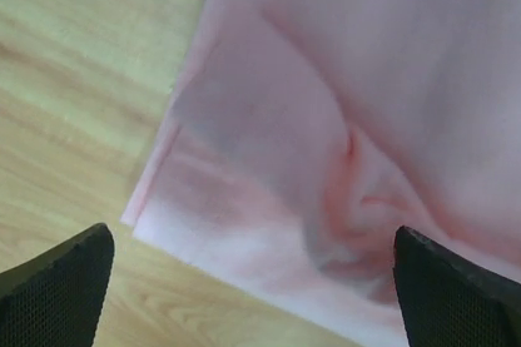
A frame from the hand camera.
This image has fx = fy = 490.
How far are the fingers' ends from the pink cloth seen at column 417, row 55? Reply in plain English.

Measured from the fingertips, the pink cloth seen at column 417, row 55 is 7.5 centimetres away.

